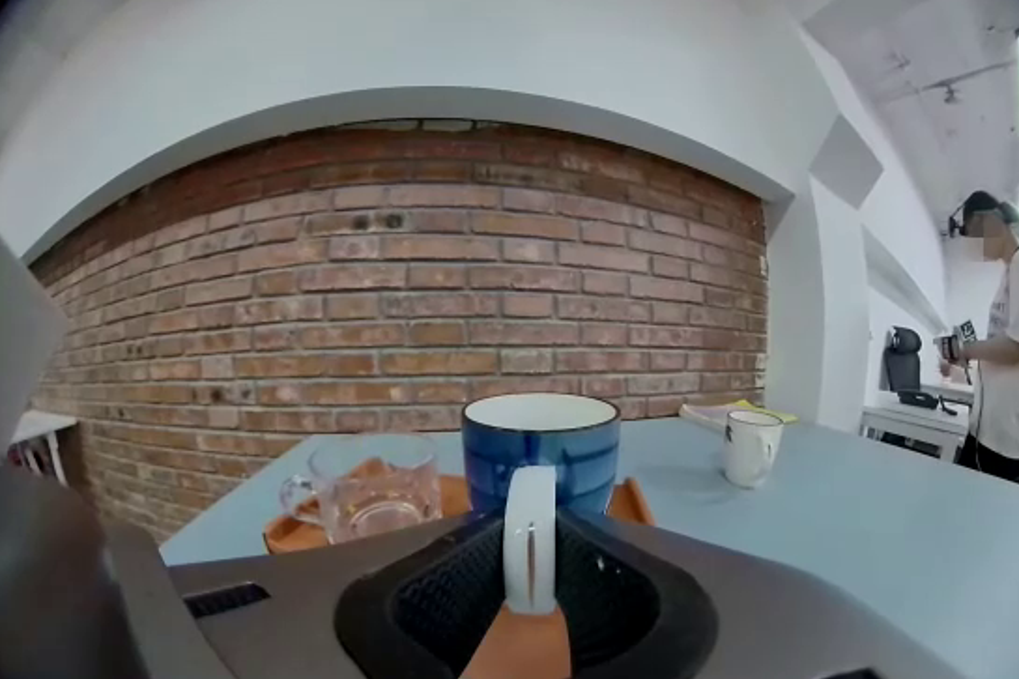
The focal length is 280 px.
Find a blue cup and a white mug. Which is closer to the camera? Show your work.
Blue cup: pixel (530, 421), depth ≈ 14.7 cm
White mug: pixel (754, 434), depth ≈ 30.2 cm
Depths: 14.7 < 30.2
Answer: blue cup
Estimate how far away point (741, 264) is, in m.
0.681
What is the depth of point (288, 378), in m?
0.491
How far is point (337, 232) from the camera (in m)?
0.478
